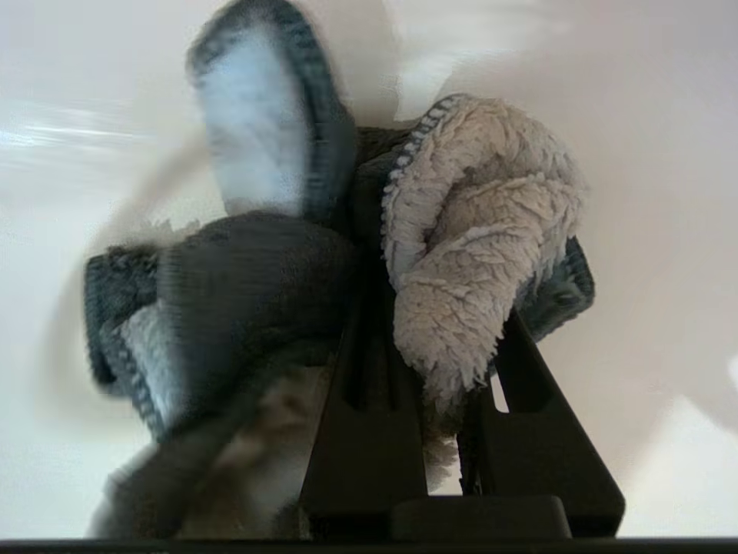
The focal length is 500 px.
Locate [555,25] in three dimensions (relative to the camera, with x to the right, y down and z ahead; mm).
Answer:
(49, -65, 129)

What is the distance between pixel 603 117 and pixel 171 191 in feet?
0.410

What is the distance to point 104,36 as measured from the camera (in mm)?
142

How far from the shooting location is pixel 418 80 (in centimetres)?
13.9

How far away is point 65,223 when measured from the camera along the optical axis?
146 mm

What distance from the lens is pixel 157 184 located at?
0.150 meters

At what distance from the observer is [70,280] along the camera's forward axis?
0.147 meters

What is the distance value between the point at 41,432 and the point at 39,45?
0.110 m

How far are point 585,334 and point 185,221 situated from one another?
0.418ft

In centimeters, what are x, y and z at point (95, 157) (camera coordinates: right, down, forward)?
(-7.9, -3.5, 14.7)

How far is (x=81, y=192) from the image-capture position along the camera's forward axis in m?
0.147

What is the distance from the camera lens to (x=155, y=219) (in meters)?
0.151

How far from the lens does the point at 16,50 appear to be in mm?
137

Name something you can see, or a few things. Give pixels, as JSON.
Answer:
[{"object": "towel", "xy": [477, 224]}]
